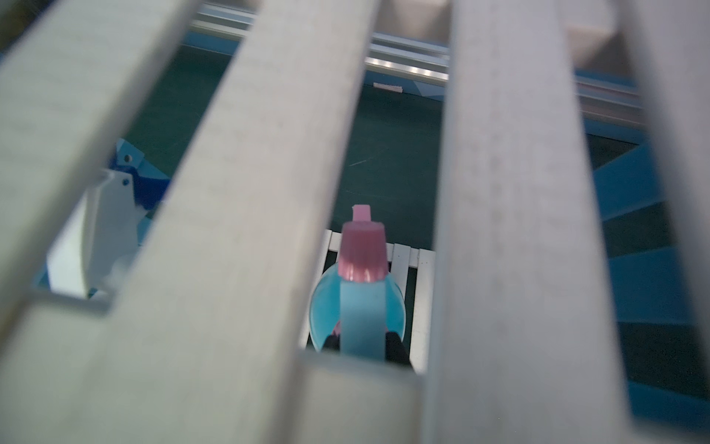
- Between the surface at (x=300, y=426) and the surface at (x=388, y=340), how far is it?
A: 6.3 centimetres
B: 8.9 centimetres
C: 12.5 centimetres
- A
- How far back from the lens is the surface at (x=300, y=426)?
A: 0.7 centimetres
B: 2.8 centimetres
C: 1.4 centimetres
D: 5.4 centimetres
- B
- Can you tell me which is farther away, the surface at (x=388, y=340) or the surface at (x=399, y=181)?
A: the surface at (x=388, y=340)
B: the surface at (x=399, y=181)
- B
- Estimate the distance that separates the surface at (x=232, y=74) and the surface at (x=289, y=417).
A: 4.8 centimetres
B: 2.4 centimetres
- A
- Relative to the camera, is the surface at (x=397, y=131) nearer than the surface at (x=415, y=417)?
A: No
B: Yes
- A
